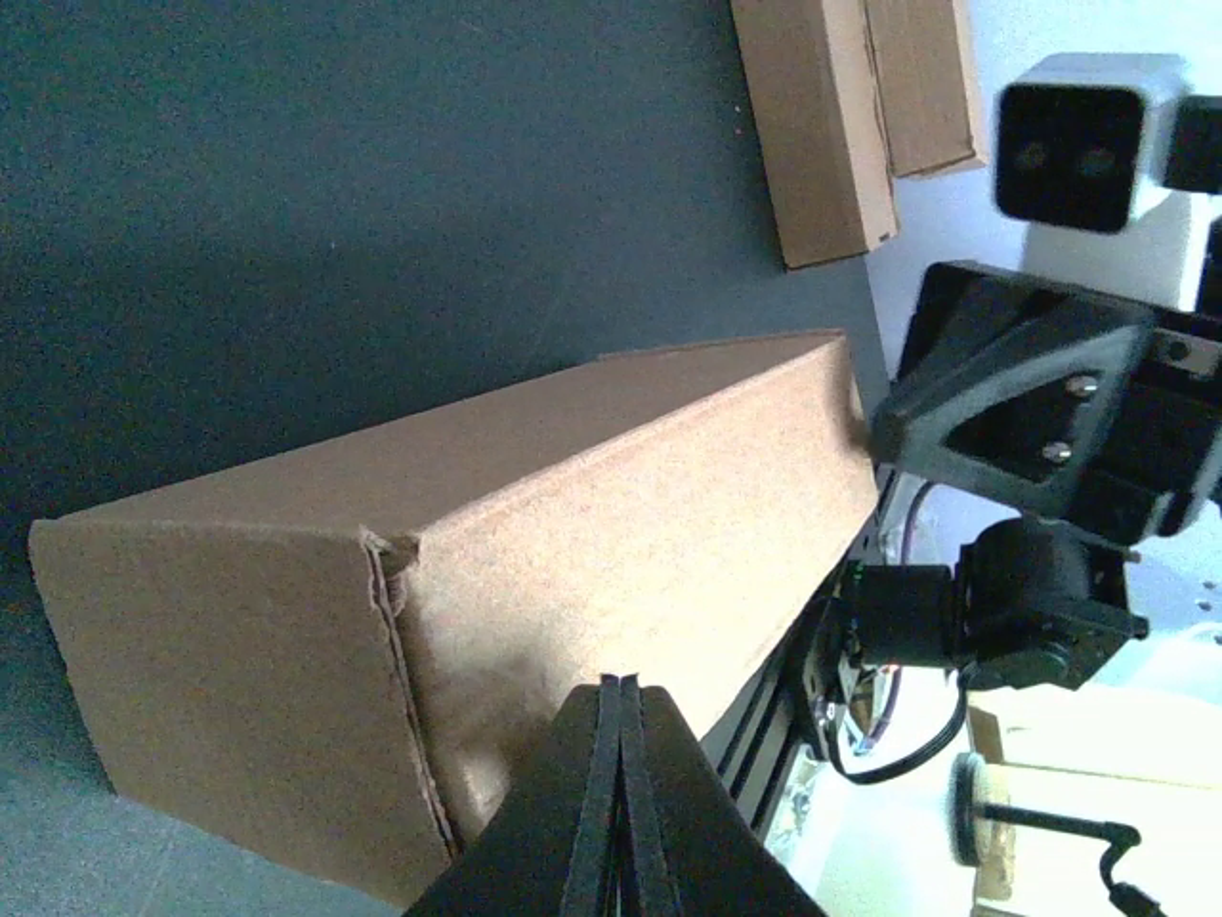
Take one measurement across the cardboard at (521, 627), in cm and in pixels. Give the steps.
True size ~ 17.3 cm
Edge pixels: (97, 749), (853, 532)
Apparent size = sqrt((853 - 97)**2 + (749 - 532)**2) = 787 px
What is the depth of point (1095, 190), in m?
0.212
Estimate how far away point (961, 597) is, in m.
0.431
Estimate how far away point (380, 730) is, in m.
0.085
